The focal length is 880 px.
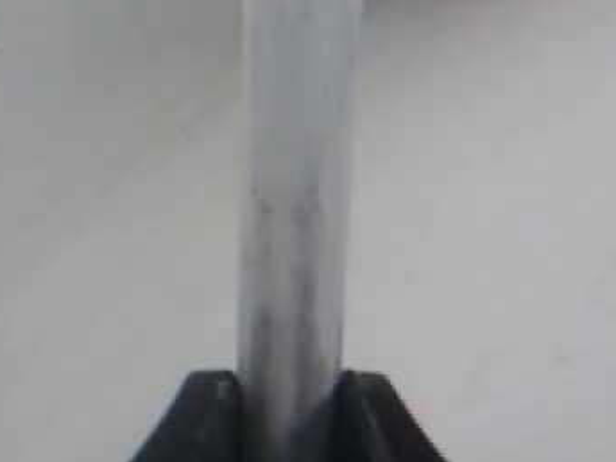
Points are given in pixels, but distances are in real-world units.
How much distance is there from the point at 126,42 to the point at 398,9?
0.283 ft

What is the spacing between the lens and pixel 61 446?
0.948ft

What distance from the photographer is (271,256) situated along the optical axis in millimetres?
108

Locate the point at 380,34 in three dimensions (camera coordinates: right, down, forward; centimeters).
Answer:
(2.2, -6.1, 27.2)

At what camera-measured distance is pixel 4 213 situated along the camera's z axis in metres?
0.284

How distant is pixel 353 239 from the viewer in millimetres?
277

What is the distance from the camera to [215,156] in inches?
10.96

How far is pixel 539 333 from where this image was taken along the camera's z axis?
0.277 m

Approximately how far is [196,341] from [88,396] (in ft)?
0.131

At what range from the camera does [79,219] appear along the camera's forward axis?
0.927ft

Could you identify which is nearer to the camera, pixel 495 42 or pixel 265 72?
pixel 265 72

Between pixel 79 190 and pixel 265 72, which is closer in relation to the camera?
pixel 265 72

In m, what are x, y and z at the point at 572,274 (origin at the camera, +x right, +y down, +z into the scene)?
(0.081, 0.013, 0.274)

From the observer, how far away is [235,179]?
27.8 cm

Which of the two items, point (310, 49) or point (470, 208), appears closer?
point (310, 49)

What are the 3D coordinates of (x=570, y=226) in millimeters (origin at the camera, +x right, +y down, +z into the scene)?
(80, -1, 273)

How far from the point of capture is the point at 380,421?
100 mm

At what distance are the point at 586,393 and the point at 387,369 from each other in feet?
0.200

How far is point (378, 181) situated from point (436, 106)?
2.9 centimetres

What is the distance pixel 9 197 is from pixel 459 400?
15.7 centimetres

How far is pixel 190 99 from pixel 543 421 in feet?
0.490
